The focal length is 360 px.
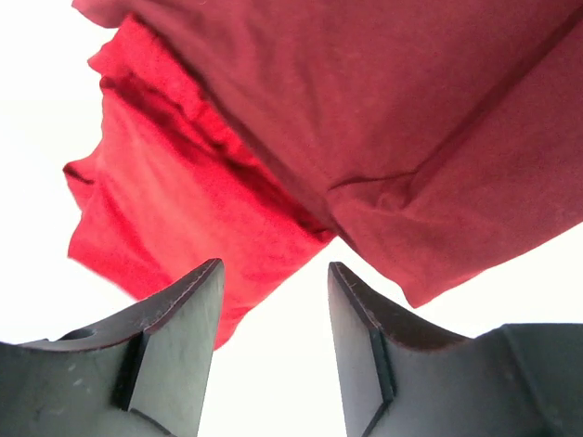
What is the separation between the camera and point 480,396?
0.124 feet

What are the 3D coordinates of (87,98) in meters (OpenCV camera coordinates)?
(-0.196, -0.115, 0.346)

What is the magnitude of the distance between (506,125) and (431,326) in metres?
0.14

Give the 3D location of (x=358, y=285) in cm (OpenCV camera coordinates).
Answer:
(2.0, 2.0, 11.0)

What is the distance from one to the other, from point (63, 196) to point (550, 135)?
1.720 ft

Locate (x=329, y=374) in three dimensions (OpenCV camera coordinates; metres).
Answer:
(0.039, 0.164, 0.377)

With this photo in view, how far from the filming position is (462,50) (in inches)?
7.30

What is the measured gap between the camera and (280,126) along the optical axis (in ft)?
0.83

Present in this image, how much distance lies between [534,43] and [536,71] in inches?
0.51

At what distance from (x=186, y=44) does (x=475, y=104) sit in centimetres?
19.2

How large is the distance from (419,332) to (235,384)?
44.2cm

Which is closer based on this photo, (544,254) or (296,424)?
(544,254)

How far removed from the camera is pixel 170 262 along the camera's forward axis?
1.180 feet

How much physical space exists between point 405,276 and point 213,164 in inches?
6.04

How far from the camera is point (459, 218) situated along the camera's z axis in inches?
8.08

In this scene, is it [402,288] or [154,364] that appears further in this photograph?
[402,288]

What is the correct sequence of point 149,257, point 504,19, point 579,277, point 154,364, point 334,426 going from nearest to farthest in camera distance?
point 154,364
point 504,19
point 579,277
point 149,257
point 334,426

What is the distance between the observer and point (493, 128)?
7.16 inches

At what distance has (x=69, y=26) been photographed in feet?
1.03

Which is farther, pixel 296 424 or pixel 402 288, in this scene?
pixel 296 424

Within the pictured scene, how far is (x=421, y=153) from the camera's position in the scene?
0.21 metres

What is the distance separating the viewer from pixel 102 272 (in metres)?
0.39

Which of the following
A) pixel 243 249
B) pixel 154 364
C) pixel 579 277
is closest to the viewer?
pixel 154 364
